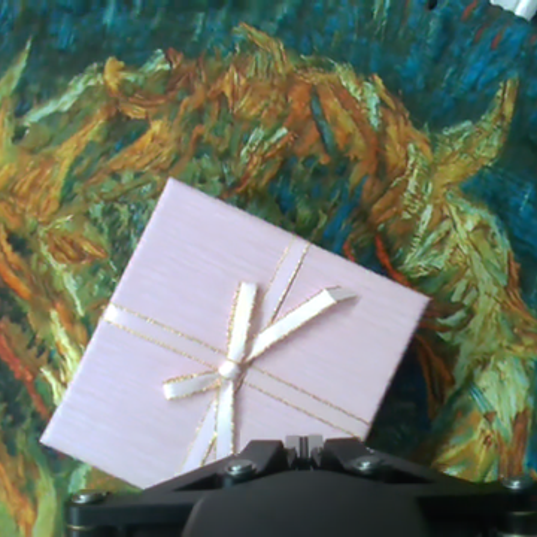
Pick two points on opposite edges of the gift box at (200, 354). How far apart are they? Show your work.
True span ≈ 14.9 cm
Edges: (106, 310), (367, 432)
Span in pixels = sqrt((367 - 106)^2 + (432 - 310)^2) = 288 px
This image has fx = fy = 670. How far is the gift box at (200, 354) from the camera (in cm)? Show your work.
Depth = focal length * true span / span in pixels = 670 * 14.9 / 288 = 34.7 cm
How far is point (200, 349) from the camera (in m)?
0.34
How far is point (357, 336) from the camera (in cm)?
35.3
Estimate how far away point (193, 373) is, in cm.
34.1
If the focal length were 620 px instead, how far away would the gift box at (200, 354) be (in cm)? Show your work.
Depth = focal length * true span / span in pixels = 620 * 14.9 / 288 = 32.1 cm
